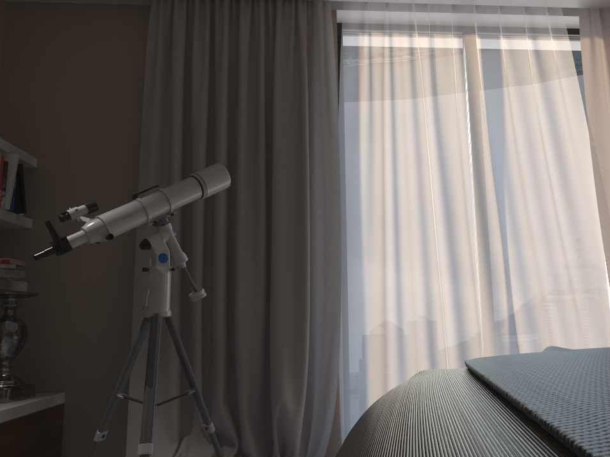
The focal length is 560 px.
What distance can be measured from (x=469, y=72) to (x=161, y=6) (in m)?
1.75

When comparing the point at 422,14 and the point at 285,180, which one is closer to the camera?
the point at 285,180

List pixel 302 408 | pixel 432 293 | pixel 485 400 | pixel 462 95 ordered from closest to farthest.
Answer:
pixel 485 400
pixel 302 408
pixel 432 293
pixel 462 95

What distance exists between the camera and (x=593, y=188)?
3.04 metres

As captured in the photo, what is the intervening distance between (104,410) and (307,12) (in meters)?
2.38

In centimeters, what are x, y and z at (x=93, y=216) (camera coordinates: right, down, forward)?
(-110, -6, 312)

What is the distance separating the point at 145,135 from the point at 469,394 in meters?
2.66

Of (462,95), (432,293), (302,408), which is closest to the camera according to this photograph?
(302,408)

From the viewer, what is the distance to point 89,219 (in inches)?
88.4

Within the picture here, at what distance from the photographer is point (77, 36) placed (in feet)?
10.8

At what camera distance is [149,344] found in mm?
2207

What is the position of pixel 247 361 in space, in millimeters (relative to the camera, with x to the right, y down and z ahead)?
(-269, 632, 2745)

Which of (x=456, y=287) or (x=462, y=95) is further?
(x=462, y=95)

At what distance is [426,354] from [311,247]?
0.83 m

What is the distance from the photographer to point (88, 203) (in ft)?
7.48

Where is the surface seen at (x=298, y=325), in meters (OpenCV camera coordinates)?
(-0.03, 0.47, 2.77)

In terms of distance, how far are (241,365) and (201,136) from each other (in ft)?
3.91

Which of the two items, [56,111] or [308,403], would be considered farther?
[56,111]

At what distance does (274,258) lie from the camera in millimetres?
2849

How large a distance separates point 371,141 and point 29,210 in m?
1.83

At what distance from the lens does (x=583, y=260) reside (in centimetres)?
297

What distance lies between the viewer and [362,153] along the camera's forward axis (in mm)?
3101

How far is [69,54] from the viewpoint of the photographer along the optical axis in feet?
10.8
